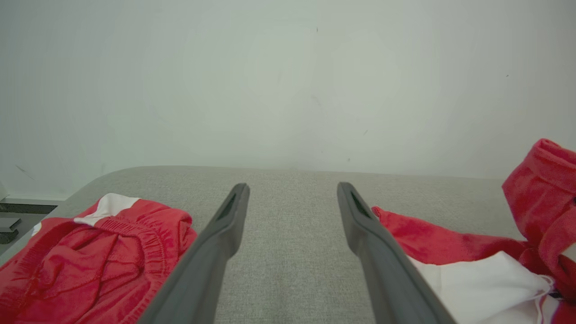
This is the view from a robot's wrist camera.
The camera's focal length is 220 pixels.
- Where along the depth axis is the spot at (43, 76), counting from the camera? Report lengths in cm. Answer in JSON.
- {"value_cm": 53.2}
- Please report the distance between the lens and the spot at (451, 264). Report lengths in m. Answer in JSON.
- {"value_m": 0.197}
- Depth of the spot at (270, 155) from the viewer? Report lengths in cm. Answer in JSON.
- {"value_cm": 66.4}
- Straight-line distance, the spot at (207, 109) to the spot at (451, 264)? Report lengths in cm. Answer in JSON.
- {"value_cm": 57.8}
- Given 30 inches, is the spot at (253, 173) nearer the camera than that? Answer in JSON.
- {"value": true}
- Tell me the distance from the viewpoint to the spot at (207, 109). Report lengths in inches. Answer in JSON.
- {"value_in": 23.3}
